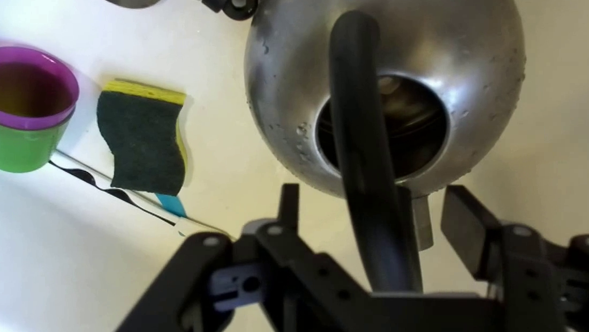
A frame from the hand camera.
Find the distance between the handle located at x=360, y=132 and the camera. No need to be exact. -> 13 centimeters
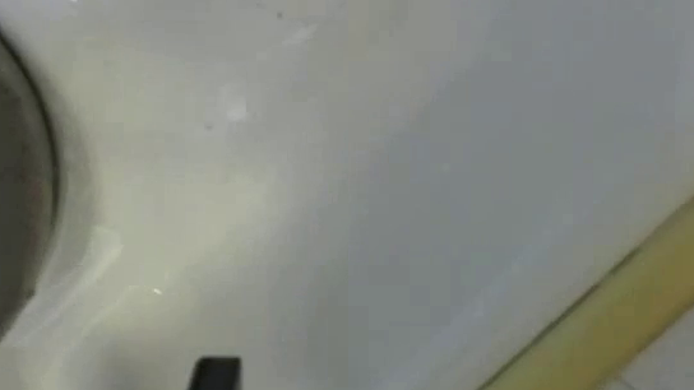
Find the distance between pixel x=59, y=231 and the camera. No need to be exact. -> 45 centimeters
